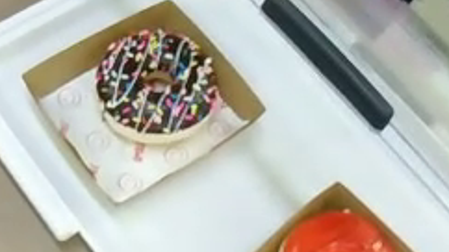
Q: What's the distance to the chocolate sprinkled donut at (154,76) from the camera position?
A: Around 20.4 in.
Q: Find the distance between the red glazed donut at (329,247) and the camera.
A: Around 18.3 in.
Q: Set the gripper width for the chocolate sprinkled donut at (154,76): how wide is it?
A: Around 3.5 in.
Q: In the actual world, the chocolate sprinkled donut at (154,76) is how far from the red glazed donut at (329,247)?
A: Around 7.3 in.
